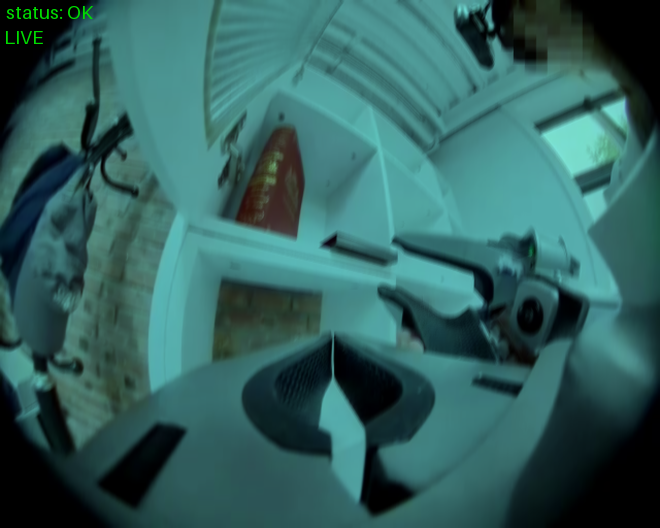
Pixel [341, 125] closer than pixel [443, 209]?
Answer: yes
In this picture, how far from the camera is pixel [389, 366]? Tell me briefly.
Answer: Roughly 6.4 centimeters.
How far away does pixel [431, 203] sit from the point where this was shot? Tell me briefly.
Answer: Depth: 52.0 centimeters.
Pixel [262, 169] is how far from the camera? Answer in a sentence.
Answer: I'd say 22.6 centimeters.
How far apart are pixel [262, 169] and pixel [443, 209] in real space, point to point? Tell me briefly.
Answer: Around 66.7 centimeters.
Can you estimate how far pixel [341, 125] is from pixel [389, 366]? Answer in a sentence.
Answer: They're about 43.1 centimeters apart.
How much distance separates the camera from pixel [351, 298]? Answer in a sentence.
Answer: That's 32.8 centimeters.
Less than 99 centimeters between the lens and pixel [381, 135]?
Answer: yes
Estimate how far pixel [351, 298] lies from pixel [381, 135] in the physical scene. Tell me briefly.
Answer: 69.4 centimeters or so.
